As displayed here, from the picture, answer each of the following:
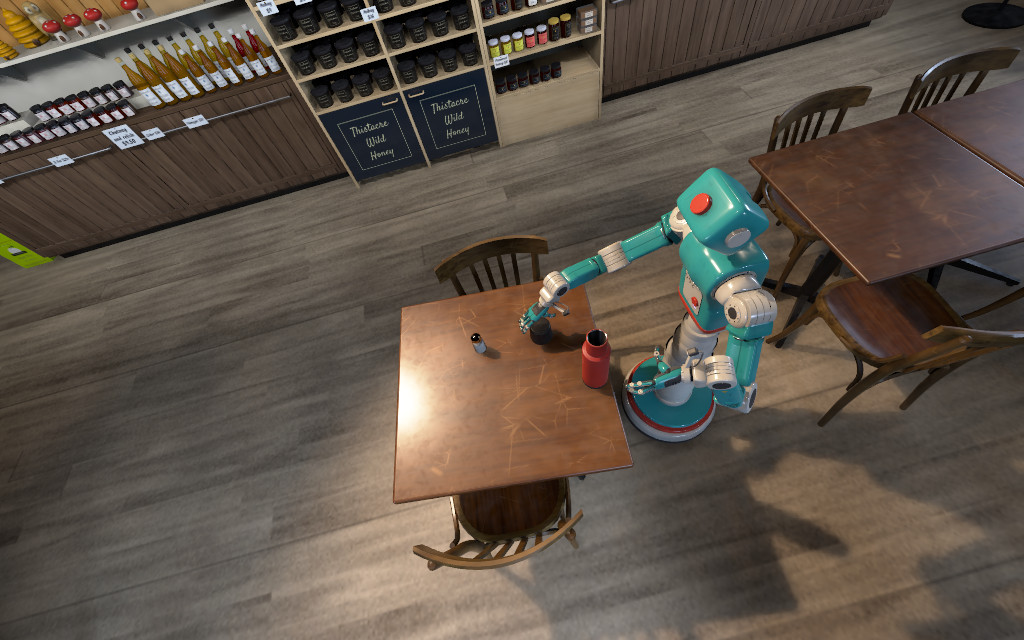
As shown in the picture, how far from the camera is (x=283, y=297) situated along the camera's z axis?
2.628 metres

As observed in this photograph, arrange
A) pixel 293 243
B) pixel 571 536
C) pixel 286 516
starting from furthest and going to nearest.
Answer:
pixel 293 243 > pixel 286 516 > pixel 571 536

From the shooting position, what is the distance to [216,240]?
3066mm

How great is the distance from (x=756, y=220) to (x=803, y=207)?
35.42 inches

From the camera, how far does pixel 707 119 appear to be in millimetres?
2915

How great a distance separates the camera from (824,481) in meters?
1.603

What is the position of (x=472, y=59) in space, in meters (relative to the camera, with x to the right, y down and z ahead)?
(-0.260, -1.716, 2.589)

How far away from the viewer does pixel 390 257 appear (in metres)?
2.670

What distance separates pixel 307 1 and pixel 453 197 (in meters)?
1.317

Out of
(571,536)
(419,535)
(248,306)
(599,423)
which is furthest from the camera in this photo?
(248,306)

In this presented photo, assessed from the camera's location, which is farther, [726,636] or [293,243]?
[293,243]

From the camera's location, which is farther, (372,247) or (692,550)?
(372,247)

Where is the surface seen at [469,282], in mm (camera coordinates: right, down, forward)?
(-265, -233, 2446)

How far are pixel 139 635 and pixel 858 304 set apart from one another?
3.264 m

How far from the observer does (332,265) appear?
8.913 ft

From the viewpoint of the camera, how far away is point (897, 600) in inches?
54.43

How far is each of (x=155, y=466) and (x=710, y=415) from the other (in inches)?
111.43

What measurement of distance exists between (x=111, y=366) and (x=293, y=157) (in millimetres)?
1837

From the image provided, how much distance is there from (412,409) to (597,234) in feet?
5.647

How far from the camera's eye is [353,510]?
183.2 centimetres

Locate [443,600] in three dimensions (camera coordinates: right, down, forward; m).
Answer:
(-0.277, 1.135, 1.591)

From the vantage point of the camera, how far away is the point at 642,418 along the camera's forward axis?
171.1 cm

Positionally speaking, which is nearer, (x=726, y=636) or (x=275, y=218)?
(x=726, y=636)
